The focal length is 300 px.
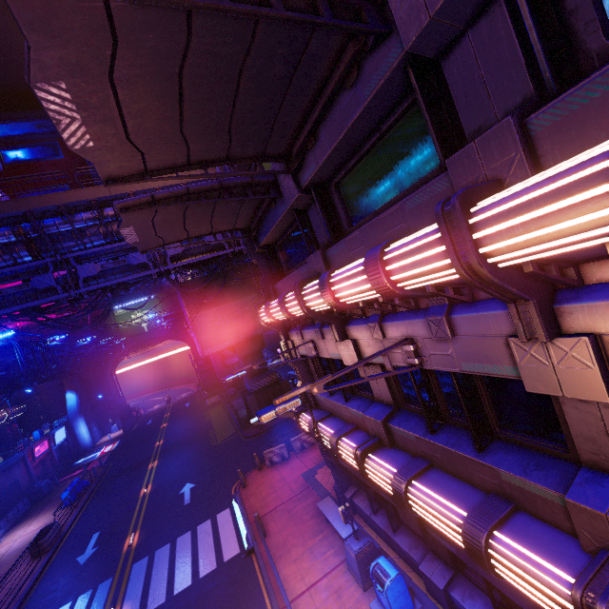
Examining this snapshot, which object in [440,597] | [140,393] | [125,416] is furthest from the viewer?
[140,393]

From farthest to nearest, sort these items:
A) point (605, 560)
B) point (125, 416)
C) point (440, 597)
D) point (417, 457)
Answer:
point (125, 416), point (440, 597), point (417, 457), point (605, 560)

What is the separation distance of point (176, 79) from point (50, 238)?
1738cm

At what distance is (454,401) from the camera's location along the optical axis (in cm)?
645

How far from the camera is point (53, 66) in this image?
11.5ft

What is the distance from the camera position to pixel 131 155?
555cm

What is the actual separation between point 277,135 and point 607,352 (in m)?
6.48

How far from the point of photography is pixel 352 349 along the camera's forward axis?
7.91 meters

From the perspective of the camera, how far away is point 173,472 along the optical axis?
24.0 m

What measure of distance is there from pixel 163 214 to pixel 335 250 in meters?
4.95

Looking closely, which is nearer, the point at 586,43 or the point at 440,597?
the point at 586,43

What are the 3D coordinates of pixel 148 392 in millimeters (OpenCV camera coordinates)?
(-40268, 22782, 78812)

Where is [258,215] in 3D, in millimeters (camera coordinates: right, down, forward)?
(-1581, -3047, 10430)

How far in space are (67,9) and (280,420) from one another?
26656 mm

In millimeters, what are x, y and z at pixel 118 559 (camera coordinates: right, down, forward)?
(-9551, 13117, 15633)

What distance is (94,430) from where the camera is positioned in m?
44.0

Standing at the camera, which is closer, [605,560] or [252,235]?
[605,560]

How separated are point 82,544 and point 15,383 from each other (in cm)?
1357

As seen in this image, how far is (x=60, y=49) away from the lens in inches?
132

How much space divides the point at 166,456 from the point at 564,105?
33.6 meters

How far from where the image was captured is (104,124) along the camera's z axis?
4602mm

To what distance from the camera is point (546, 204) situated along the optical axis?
8.25 feet

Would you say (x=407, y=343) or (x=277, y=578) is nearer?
(x=407, y=343)
